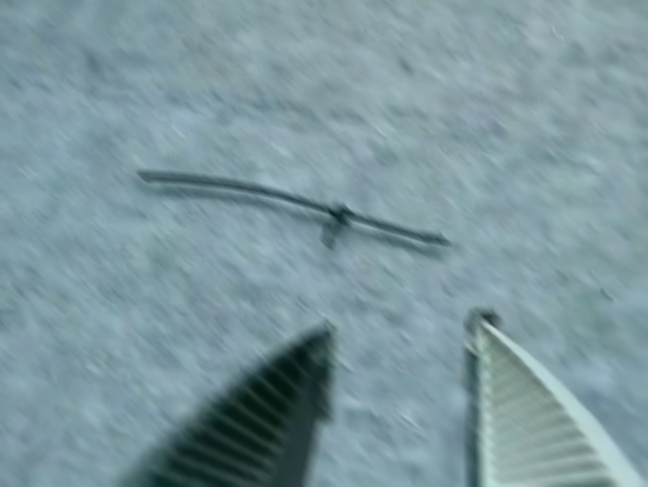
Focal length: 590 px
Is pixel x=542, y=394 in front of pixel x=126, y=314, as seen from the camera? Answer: yep
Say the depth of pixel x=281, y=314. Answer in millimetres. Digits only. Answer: 185
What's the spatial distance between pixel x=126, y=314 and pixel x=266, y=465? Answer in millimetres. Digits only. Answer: 120
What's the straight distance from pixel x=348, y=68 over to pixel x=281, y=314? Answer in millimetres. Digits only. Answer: 90
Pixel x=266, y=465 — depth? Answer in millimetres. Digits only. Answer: 94
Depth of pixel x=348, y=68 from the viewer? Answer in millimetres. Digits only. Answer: 210
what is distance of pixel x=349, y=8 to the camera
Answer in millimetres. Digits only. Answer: 219
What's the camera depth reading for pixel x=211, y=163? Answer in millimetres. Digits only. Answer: 211
